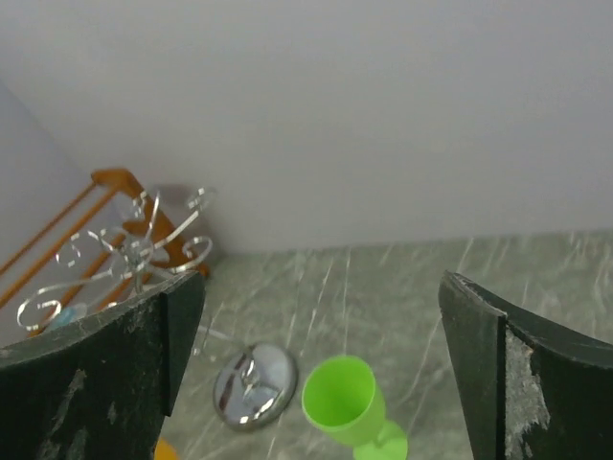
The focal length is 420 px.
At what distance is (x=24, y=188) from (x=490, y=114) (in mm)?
863

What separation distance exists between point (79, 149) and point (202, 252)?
1.102ft

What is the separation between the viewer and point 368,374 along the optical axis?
0.447 meters

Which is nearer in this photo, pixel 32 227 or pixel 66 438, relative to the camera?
pixel 66 438

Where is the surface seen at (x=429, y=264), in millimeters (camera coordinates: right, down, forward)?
(222, 61, 733)

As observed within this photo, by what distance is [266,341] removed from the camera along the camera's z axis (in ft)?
2.480

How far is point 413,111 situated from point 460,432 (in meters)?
0.445

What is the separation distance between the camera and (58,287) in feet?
2.643

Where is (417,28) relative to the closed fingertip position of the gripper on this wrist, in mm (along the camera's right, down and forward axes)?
(137, -277, 373)

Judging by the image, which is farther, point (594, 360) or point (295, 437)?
point (295, 437)

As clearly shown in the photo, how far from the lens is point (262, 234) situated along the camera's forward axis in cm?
92.6

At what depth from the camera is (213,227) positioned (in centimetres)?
96.5

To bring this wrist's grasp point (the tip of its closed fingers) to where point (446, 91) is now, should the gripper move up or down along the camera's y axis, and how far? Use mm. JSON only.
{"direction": "up", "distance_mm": 212}

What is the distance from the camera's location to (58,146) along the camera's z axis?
91.5cm

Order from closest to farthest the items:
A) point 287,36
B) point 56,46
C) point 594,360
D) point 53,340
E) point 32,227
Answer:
point 594,360, point 53,340, point 287,36, point 56,46, point 32,227

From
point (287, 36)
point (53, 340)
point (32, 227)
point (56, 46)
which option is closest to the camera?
point (53, 340)

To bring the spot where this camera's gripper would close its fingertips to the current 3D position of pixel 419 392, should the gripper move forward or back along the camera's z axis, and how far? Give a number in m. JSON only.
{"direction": "forward", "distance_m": 0.427}

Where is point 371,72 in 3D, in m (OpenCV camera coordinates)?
(0.093, -0.225, 0.585)

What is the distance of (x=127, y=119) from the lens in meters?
0.807

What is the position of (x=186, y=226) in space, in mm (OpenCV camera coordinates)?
(-259, -7, 924)

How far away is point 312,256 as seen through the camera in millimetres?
877

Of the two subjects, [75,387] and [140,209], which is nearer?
[75,387]

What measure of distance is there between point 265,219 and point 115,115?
1.140 feet

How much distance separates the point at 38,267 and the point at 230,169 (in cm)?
35.1

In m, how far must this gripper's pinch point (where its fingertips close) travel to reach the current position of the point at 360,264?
0.663

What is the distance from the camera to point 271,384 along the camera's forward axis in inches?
26.14

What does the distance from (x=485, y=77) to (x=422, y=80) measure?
0.083 m
